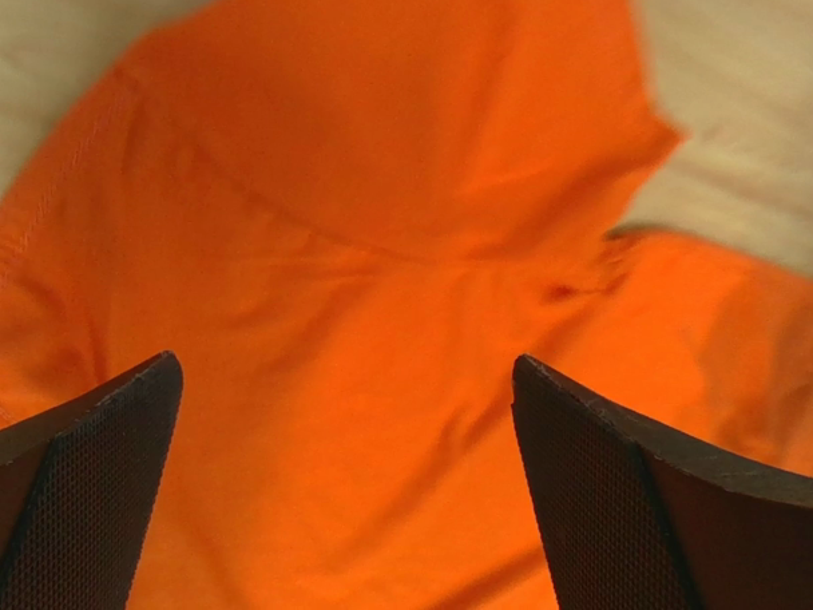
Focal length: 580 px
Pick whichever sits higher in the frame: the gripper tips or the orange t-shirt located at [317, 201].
the orange t-shirt located at [317, 201]
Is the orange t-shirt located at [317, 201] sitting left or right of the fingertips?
left
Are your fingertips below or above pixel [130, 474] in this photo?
above
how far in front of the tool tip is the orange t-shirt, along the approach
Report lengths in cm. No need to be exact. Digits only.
9
